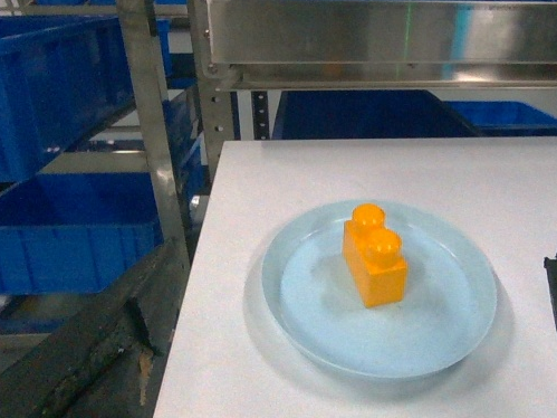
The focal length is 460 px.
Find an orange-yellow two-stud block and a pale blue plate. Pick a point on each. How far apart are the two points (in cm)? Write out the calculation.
Orange-yellow two-stud block: pixel (375, 260), depth ≈ 32.9 cm
Pale blue plate: pixel (410, 339), depth ≈ 32.3 cm
Offset across the image ≈ 6.0 cm
Depth offset = 32.9 - 32.3 = 0.6 cm
Straight-line distance = √(offset across the image² + depth offset²) = √(6.0² + 0.6²) = 6.0 cm
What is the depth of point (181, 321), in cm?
33.4
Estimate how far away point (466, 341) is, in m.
0.315
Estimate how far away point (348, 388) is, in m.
0.293
